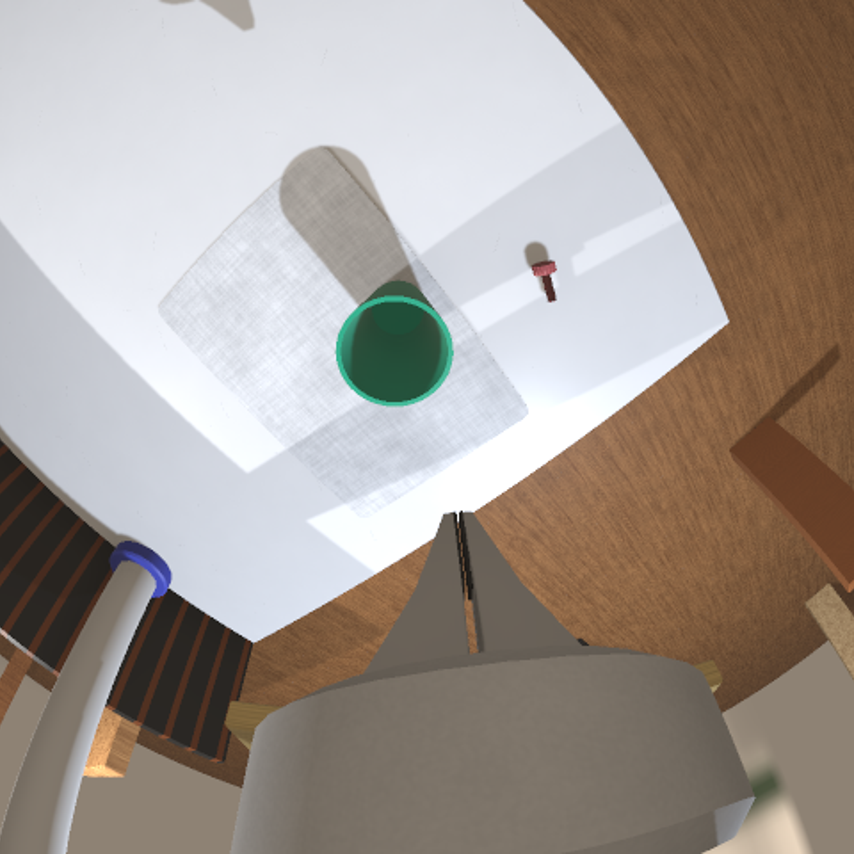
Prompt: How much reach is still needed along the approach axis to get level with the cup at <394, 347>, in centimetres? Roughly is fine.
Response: 22

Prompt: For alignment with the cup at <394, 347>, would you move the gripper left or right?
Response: left

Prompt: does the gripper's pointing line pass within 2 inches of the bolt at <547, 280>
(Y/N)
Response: N

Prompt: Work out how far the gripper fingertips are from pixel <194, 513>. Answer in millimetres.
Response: 422

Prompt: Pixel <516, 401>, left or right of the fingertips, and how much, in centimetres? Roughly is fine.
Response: right 8

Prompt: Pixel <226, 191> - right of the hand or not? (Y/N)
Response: N

